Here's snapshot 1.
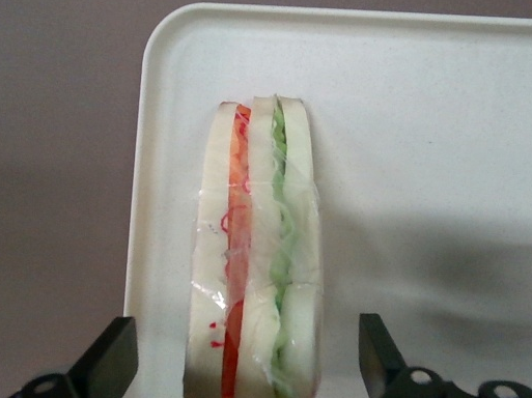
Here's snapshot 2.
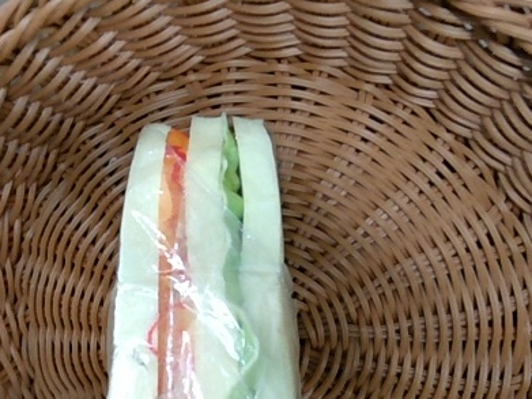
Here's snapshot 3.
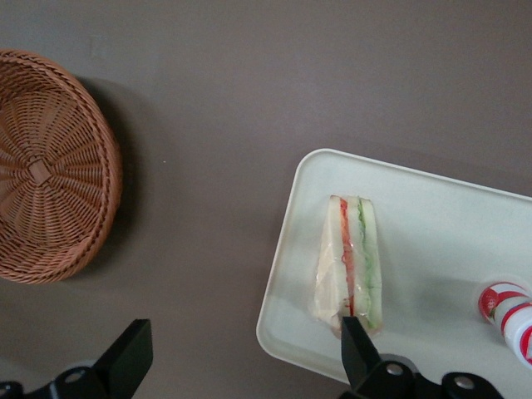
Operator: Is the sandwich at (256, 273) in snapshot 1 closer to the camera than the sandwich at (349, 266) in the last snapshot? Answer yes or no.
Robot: yes
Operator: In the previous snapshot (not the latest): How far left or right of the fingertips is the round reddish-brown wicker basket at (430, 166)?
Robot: right: 9.3cm
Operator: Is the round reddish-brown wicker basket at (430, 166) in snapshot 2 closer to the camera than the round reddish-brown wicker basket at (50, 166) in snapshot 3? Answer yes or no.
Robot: yes
